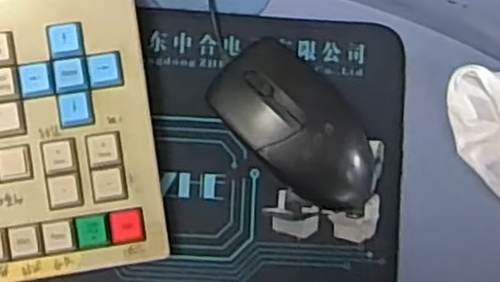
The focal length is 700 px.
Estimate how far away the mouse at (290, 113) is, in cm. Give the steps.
Opposite edges: (232, 58), (371, 197)
True size ≈ 11.4 cm
Size in the image = √((371 - 232)² + (197 - 58)²) = 197 px
Distance = focal length · true size / size in the image = 700 · 11.4 / 197 = 40.5 cm
